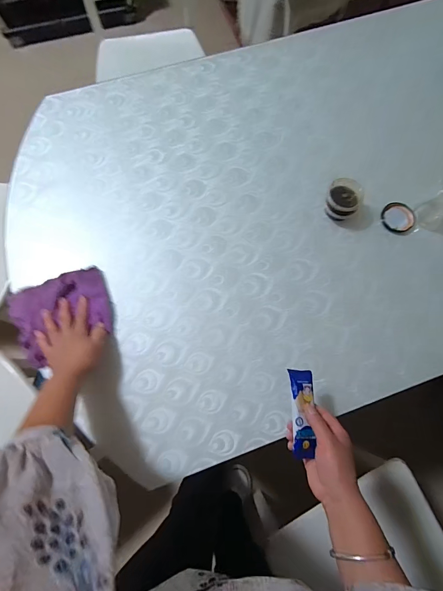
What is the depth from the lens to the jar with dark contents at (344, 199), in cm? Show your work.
Opposite edges: (343, 178), (343, 221)
Real size across the view: about 8.6 cm
Size in pixels = 221 - 178 = 43 px
Focal length: about 310 px
Distance = focal length * real size / size in pixels = 310 * 8.6 / 43 = 62.0 cm
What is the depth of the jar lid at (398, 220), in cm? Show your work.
Opposite edges: (380, 218), (416, 218)
Real size across the view: about 7.4 cm
Size in pixels = 416 - 380 = 36 px
Distance = focal length * real size / size in pixels = 310 * 7.4 / 36 = 63.7 cm
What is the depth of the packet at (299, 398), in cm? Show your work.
Opposite edges: (299, 369), (305, 460)
Real size across the view: about 13.0 cm
Size in pixels = sqrt((305 - 299)^2 + (460 - 369)^2) = 91 px
Distance = focal length * real size / size in pixels = 310 * 13.0 / 91 = 44.3 cm
